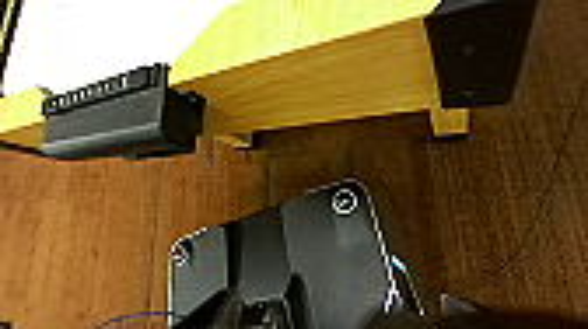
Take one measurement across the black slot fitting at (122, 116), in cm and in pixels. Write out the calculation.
Real size ≈ 7.9 cm
Endpoints: (122, 75), (122, 152)
Size in pixels = 152 − 75 = 77 px
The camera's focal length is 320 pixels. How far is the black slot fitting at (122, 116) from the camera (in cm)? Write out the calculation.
Distance = focal length × real size ÷ size in pixels = 320 × 7.9 ÷ 77 = 32.8 cm
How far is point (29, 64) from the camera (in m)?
0.51
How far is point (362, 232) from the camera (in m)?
0.67
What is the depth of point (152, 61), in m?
0.34
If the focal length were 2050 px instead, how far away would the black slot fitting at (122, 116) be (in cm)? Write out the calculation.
Distance = focal length × real size ÷ size in pixels = 2050 × 7.9 ÷ 77 = 210.3 cm
